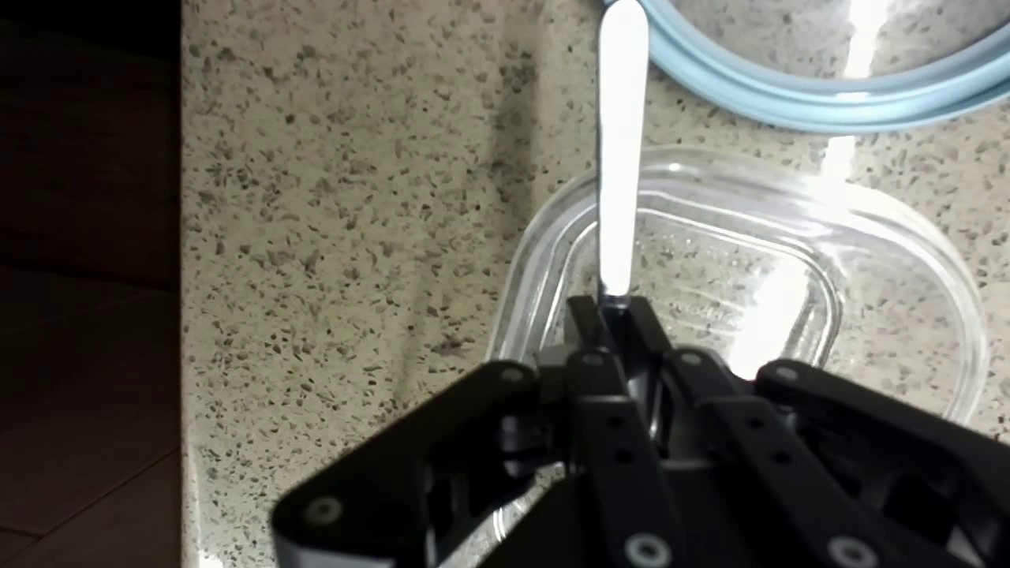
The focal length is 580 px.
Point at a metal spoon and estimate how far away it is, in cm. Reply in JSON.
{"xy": [619, 166], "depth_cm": 14.7}
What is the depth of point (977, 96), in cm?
18.6
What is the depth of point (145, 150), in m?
1.042
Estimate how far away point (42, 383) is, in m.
0.656
